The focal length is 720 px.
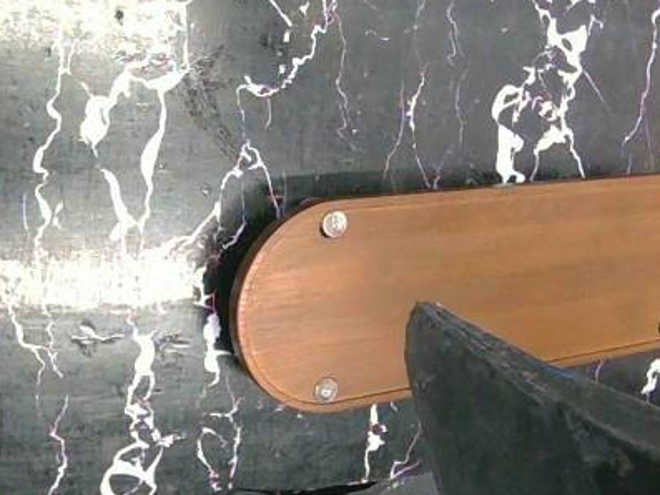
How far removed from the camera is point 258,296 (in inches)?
12.32

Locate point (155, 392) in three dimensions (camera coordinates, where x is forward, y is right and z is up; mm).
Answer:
(327, -81, -68)

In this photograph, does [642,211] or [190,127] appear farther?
[642,211]

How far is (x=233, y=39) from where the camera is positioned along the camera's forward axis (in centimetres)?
31.4

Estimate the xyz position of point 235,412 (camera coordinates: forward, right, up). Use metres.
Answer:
(0.350, -0.047, -0.081)

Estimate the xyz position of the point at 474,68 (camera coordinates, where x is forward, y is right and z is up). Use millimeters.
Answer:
(381, 72, 91)

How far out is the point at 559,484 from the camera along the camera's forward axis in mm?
94

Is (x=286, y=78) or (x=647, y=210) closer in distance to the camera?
(x=286, y=78)

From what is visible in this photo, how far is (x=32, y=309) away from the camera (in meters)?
0.292

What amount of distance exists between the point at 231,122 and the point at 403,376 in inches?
5.82

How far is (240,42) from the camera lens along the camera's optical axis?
1.035ft

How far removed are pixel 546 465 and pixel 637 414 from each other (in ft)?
0.043

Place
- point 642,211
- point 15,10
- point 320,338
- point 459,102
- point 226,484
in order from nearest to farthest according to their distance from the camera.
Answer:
point 15,10 → point 320,338 → point 226,484 → point 459,102 → point 642,211

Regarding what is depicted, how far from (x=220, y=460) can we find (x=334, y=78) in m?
0.193

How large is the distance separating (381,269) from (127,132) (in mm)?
132

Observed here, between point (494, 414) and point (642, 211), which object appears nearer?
point (494, 414)

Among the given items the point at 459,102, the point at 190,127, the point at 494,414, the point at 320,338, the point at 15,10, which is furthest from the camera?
the point at 459,102

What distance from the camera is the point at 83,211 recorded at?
0.295 metres

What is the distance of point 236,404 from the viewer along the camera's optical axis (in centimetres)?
35.0

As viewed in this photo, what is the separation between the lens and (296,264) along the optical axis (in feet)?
1.049

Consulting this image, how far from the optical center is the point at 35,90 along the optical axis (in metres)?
0.275

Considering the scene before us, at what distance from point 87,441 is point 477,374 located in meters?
0.247

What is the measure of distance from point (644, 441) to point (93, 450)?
0.925 feet
